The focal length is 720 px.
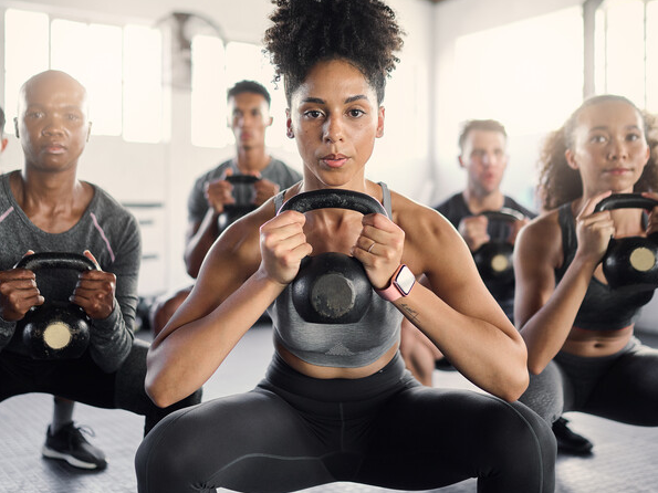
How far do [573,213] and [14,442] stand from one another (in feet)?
7.24

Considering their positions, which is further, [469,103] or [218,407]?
[469,103]

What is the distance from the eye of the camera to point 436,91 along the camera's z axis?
867 cm

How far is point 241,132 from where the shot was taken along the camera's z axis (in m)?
3.72

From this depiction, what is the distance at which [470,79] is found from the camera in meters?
8.16

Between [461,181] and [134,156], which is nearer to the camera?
[134,156]

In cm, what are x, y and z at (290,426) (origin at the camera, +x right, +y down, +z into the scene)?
(-8, 35, 142)

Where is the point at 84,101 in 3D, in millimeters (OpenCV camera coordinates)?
(-712, -423, 2074)

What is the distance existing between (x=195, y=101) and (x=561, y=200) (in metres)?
5.16

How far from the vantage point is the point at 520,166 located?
7.42m

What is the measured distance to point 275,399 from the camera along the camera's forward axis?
1.47 metres

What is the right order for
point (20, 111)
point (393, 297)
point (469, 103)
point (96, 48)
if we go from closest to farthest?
point (393, 297) → point (20, 111) → point (96, 48) → point (469, 103)

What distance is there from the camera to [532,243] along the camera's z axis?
2.09 m

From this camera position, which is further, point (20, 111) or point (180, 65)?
point (180, 65)

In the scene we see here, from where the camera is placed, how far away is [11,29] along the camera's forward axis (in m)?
6.09

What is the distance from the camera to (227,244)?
4.92ft

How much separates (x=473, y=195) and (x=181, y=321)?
2326 millimetres

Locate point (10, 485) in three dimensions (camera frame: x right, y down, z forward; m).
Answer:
(-1.02, 0.76, 2.27)

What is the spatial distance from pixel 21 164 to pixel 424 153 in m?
4.64

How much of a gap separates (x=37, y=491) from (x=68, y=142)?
1098mm

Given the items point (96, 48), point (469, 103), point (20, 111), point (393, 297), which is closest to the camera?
point (393, 297)

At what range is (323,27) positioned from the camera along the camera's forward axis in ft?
5.09

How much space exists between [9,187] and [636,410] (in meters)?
1.85
